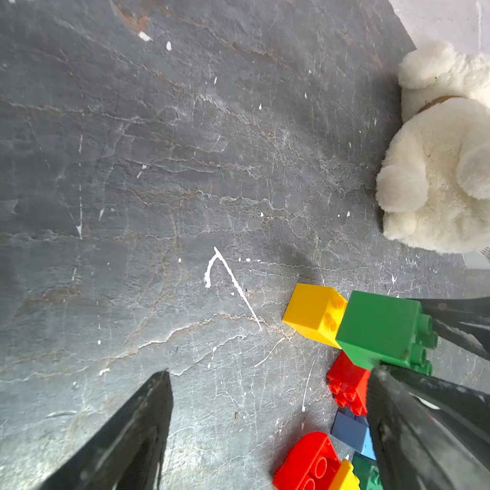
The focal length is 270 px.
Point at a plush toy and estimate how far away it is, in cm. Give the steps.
Position in the image: (453, 201)
Edge pixels: (452, 47), (452, 252)
Size in the image = 252 - 47 = 205 px
Actual size ~ 21.6 cm
Depth = focal length * actual size / size in the image = 270 * 21.6 / 205 = 28.4 cm
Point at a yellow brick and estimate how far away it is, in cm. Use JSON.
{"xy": [317, 305], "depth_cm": 20.7}
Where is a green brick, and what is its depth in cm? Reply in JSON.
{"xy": [385, 332], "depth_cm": 14.8}
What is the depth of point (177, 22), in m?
0.179
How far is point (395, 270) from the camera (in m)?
0.340
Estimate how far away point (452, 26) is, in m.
0.417
